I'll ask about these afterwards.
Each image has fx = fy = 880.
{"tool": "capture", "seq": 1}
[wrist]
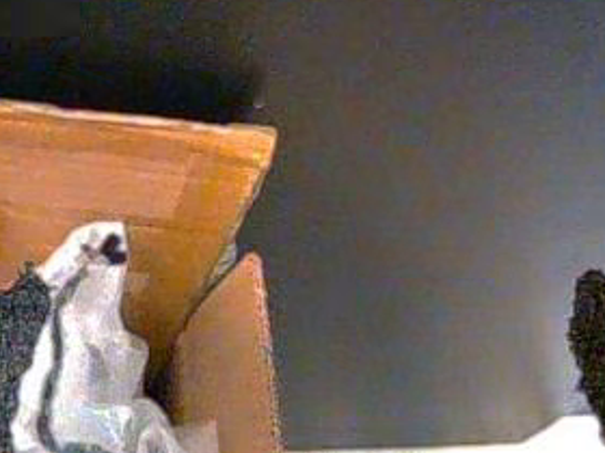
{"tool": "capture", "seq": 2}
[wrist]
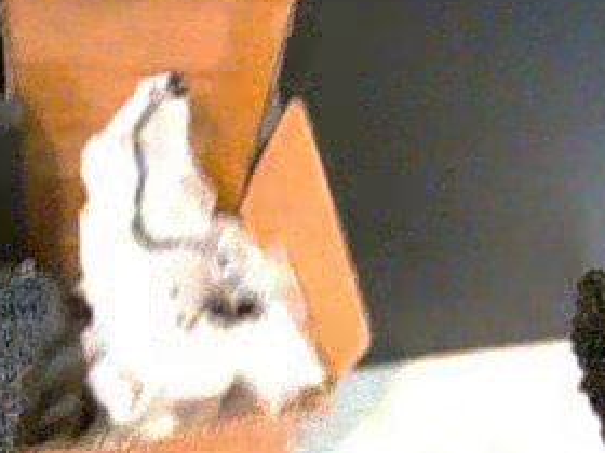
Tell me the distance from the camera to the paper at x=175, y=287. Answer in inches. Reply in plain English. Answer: That's 18.1in.
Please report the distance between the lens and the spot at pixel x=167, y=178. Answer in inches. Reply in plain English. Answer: It's roughly 18.2in from the lens.
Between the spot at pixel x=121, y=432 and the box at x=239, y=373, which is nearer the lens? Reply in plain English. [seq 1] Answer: It's the spot at pixel x=121, y=432.
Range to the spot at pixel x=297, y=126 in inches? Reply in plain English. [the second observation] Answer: Maybe 19.7in.
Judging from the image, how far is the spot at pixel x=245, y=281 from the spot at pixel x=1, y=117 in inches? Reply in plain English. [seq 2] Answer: About 6.2in apart.
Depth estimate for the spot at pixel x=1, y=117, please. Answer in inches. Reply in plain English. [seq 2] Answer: 17.6in from the camera.
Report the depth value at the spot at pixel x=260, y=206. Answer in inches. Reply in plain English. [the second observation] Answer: Around 20.8in.
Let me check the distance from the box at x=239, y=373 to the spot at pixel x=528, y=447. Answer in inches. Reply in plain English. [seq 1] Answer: approx 24.0in
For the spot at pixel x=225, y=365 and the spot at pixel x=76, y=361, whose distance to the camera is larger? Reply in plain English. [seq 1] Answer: I think the spot at pixel x=225, y=365.
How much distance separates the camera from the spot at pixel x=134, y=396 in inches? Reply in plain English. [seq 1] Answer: 16.1in from the camera.
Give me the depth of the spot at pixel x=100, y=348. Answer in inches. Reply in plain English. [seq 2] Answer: 18.1in.
